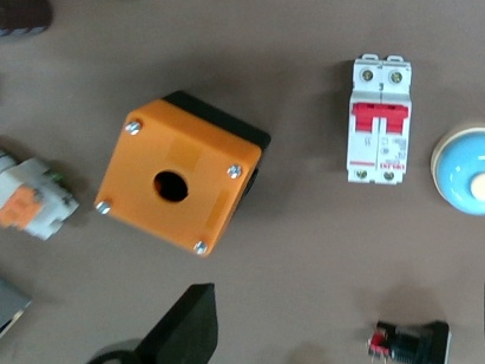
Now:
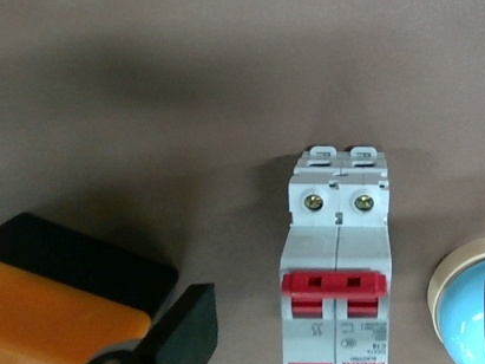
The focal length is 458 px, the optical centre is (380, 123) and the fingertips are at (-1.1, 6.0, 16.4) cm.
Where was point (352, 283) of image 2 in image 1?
[389, 111]
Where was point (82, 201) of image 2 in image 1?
[216, 84]
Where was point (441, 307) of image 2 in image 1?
[440, 163]
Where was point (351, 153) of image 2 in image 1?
[387, 59]
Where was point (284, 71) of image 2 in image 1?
[349, 6]
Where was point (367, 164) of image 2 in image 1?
[398, 62]
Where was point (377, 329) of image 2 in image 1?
[401, 143]
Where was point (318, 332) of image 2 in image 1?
[368, 143]
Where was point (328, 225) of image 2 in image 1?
[375, 90]
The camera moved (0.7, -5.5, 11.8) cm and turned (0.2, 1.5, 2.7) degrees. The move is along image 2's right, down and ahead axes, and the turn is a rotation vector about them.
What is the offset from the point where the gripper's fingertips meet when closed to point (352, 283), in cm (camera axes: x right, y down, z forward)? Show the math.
Match in image 1: (389, 111)
Lens distortion: small
With the camera's turn undone = (389, 111) rotated by (-0.2, -1.5, -2.7) degrees = (376, 112)
Shift in y = 112 - 283 = -171 px
Pixels from centre = 112 - 123 = -11 px
Depth = (focal length * move down - pixels from centre * move ahead) / shift = (458 * (-5.5) - (-11) * 11.8) / (-171) = (-2519 - (-129.8)) / (-171) = -2389.2 / (-171) = 14.0 cm
Right of the camera = (x - centre x) * depth / focal length = (352 - 380) * 14.0 / 458 = -0.9 cm
Down from the camera = (y - centre y) * depth / focal length = (283 - 123) * 14.0 / 458 = 4.9 cm
Offset = (right, down, depth) - fingertips = (-0.9, 4.9, 14.0) - (-1.1, 6.0, 16.4) = (0.2, -1.1, -2.4) cm
Between the fingers? maybe
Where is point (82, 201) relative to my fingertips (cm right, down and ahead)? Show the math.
Match in image 1: (216, 84)
Lens distortion: small
With the camera's turn undone = (216, 84) rotated by (-0.2, -1.5, -2.7) degrees = (201, 93)
Shift in x = 201 - 82 = 119 px
Pixels from centre = 201 - 380 = -179 px
Depth = (focal length * move right - pixels from centre * move ahead) / shift = (458 * 0.7 - (-179) * 11.8) / 119 = (320.6 - (-2112.2)) / 119 = 2432.8 / 119 = 20.4 cm
Right of the camera: about -13.5 cm
Down from the camera: about 3.5 cm
Offset = (right, down, depth) - fingertips = (-13.5, 3.5, 20.4) - (-1.1, 6.0, 16.4) = (-12.4, -2.5, 4.0) cm
Between the fingers? no
